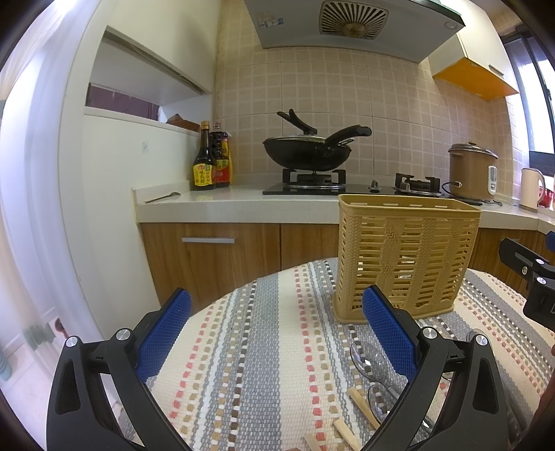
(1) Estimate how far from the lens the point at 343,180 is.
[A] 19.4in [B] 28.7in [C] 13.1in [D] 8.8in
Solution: B
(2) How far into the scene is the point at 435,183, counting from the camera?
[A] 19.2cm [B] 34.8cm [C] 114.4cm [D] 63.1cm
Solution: D
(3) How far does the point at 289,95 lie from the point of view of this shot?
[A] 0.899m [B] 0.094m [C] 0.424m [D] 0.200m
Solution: A
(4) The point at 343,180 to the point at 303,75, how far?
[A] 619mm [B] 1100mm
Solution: A
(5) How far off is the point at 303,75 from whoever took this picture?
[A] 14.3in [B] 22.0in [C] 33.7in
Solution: C
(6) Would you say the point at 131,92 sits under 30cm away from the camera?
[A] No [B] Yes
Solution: A
